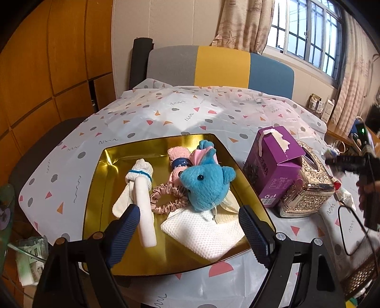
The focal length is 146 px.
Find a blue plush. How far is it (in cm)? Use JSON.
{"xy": [207, 184], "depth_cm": 20.1}
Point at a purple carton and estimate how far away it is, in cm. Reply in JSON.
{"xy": [273, 164], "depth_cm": 20.2}
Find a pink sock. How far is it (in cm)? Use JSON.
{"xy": [177, 160], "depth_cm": 29.7}
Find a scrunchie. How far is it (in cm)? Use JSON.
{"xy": [166, 199], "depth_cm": 27.0}
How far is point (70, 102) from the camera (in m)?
0.745
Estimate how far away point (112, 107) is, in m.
0.692
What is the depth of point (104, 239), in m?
0.066
